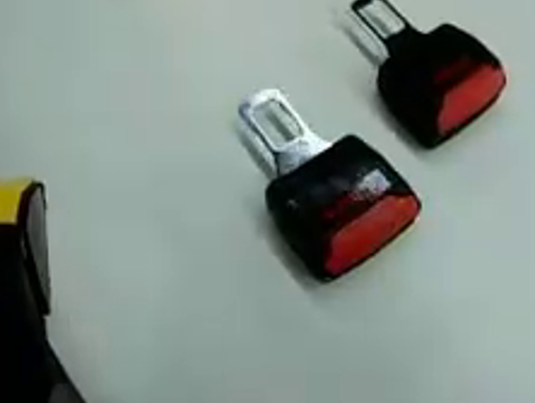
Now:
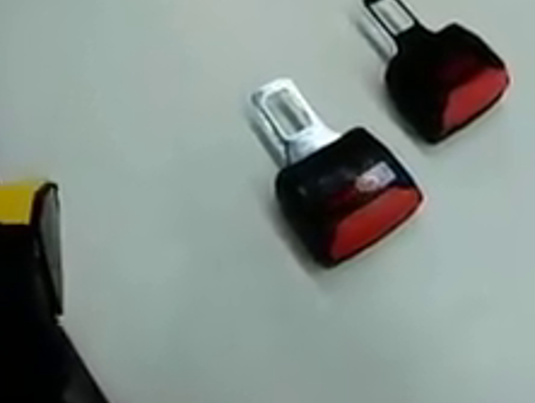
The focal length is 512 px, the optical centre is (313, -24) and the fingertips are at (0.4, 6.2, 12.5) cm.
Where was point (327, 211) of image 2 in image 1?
[321, 223]
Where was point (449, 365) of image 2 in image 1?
[455, 377]
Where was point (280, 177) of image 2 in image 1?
[271, 189]
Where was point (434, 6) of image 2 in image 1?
[425, 9]
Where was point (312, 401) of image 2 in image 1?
out of view
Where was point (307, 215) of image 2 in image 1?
[300, 228]
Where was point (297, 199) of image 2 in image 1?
[289, 211]
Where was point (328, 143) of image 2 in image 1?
[320, 152]
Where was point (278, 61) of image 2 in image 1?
[265, 71]
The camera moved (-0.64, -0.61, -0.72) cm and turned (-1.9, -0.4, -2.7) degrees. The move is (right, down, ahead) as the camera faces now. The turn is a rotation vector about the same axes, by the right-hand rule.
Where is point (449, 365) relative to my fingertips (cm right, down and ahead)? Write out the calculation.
Match in image 1: (455, 377)
Lens distortion: too large to triangulate
Estimated depth ≈ 16.9 cm
Right of the camera ≈ 5.9 cm
Down from the camera ≈ 16.9 cm
From the fingertips = (right, down, depth) − fingertips = (5.9, 16.9, 16.9) − (0.4, 6.2, 12.5) = (5.5, 10.7, 4.4) cm
Between the fingers? no
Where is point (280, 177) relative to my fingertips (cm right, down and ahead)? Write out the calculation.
Match in image 1: (271, 189)
Lens distortion: too large to triangulate
Estimated depth ≈ 21.1 cm
Right of the camera ≈ -1.4 cm
Down from the camera ≈ 8.7 cm
From the fingertips = (right, down, depth) − fingertips = (-1.4, 8.7, 21.1) − (0.4, 6.2, 12.5) = (-1.8, 2.5, 8.6) cm
Between the fingers? no
